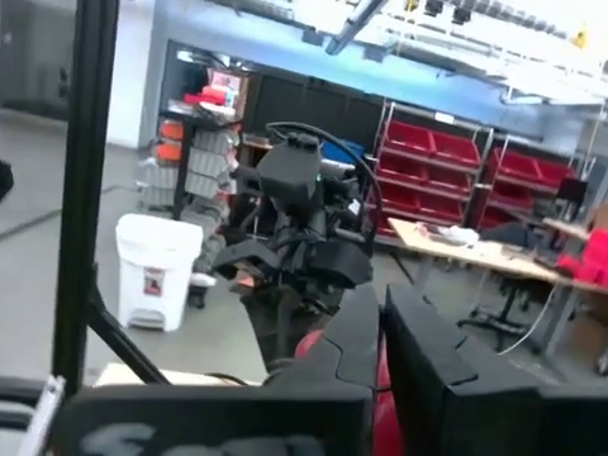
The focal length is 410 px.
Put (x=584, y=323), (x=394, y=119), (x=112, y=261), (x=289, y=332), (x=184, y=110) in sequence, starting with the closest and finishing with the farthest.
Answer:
(x=289, y=332) < (x=184, y=110) < (x=112, y=261) < (x=584, y=323) < (x=394, y=119)

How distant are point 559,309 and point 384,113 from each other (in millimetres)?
2578

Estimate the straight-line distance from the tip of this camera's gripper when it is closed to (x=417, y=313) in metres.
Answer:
0.03

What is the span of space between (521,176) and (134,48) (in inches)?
183.77

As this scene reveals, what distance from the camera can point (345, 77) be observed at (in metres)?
4.65

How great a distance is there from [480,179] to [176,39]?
375.3 centimetres

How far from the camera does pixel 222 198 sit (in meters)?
2.87

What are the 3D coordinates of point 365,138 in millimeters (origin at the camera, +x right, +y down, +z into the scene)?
(675, -969, 4423)

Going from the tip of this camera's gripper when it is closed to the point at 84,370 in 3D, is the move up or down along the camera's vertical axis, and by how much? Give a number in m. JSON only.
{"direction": "down", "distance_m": 0.203}

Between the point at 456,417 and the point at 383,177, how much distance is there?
4418 mm

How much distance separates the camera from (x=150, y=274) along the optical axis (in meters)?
2.26

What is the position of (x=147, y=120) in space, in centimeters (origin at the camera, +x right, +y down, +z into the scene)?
(-186.3, -128.3, 507.2)

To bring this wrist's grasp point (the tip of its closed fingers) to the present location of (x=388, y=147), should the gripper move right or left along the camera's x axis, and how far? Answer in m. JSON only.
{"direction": "right", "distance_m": 0.883}

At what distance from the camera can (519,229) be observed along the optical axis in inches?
124.29

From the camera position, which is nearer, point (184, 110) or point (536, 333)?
point (184, 110)

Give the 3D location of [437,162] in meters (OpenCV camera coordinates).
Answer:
(1.444, -0.702, 4.314)

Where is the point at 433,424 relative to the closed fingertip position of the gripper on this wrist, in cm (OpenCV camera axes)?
(0.1, 1.2, -4.5)

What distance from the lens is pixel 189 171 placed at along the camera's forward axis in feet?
8.38

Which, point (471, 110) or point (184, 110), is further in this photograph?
point (471, 110)

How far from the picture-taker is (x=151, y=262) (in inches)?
87.37

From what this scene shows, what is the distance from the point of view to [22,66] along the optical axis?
15.765 feet

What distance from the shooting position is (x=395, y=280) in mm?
3836

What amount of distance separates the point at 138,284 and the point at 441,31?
3.85 metres

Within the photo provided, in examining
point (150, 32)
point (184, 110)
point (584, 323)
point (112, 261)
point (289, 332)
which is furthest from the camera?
point (150, 32)

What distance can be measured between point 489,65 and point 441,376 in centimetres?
532.4

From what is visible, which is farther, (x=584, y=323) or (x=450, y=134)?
(x=450, y=134)

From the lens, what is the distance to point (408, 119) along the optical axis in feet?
14.35
